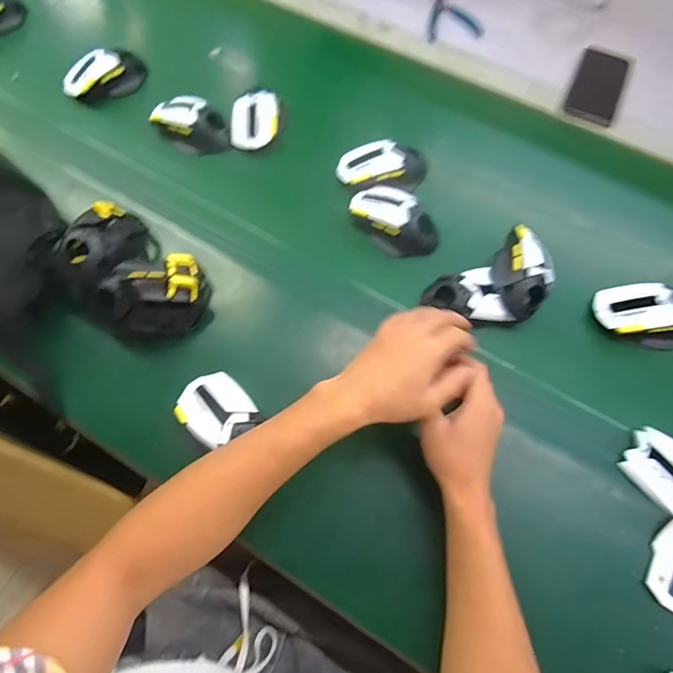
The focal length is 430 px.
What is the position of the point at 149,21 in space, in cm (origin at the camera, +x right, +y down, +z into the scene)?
(-51.9, -87.7, 120.0)

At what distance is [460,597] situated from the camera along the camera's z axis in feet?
1.19

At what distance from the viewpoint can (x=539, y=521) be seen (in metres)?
0.44

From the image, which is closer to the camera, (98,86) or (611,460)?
(611,460)

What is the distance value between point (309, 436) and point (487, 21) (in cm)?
74.7

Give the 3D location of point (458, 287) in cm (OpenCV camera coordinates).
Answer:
(13.9, -5.6, 49.1)

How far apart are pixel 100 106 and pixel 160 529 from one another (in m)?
0.60

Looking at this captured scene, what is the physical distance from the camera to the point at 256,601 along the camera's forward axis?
49.2 cm

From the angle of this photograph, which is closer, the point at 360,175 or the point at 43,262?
the point at 43,262

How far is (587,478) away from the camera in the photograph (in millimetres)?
435

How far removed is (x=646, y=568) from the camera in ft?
1.33

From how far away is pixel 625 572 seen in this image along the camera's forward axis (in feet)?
1.32

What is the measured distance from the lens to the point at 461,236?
1.842 feet

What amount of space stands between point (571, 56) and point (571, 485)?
66.0 cm

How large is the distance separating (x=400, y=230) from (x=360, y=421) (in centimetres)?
27.1

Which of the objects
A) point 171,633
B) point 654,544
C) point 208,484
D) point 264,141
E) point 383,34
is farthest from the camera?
point 383,34

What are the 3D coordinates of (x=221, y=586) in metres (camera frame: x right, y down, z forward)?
(-0.138, 0.299, 0.516)

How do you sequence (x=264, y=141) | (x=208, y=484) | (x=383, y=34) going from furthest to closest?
(x=383, y=34), (x=264, y=141), (x=208, y=484)

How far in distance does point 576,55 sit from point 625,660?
2.629ft

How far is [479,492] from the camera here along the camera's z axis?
375 mm

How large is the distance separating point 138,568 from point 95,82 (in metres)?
0.64

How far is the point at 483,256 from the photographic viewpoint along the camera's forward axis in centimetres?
54.1

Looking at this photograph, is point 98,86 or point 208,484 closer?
point 208,484
